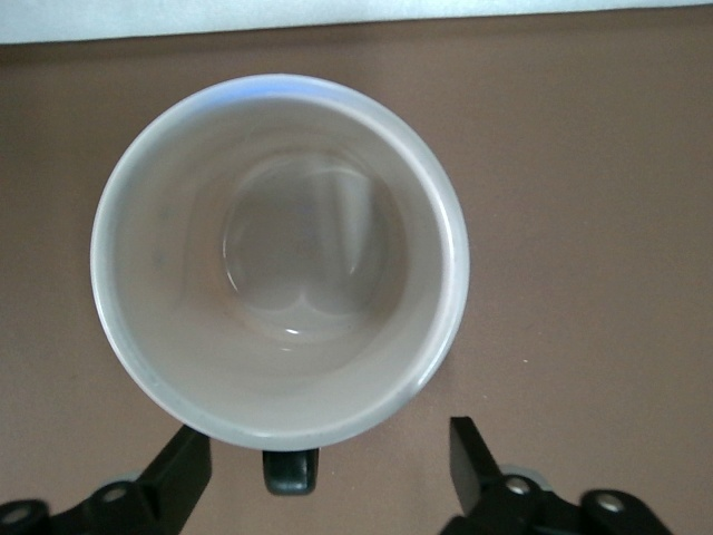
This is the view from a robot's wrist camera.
Taken left-right from the claw, the small dark handle is located one centimetre to the left.
The distance between the lens and the small dark handle is thirteen centimetres.
